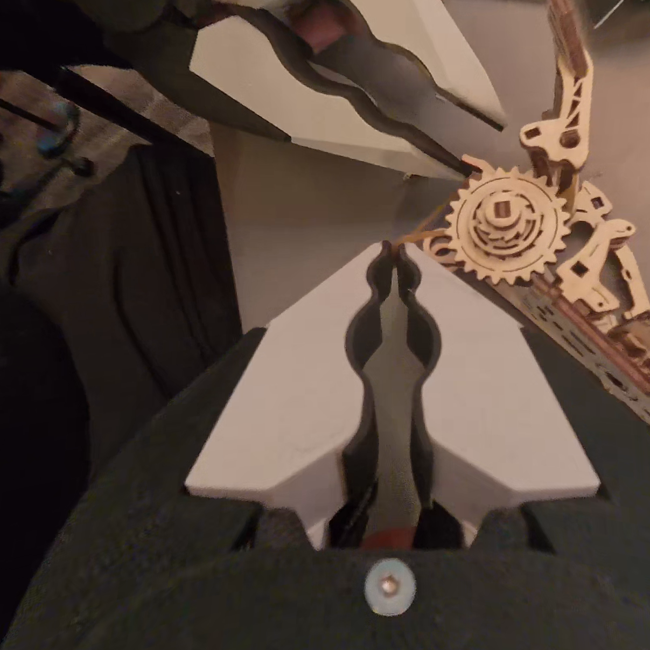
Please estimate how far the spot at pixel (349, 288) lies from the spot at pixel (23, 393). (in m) 0.20m
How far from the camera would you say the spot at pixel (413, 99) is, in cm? 18cm
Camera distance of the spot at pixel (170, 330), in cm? 25cm
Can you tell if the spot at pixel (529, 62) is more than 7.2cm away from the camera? yes
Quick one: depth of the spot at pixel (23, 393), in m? 0.24m
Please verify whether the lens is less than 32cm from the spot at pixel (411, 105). yes
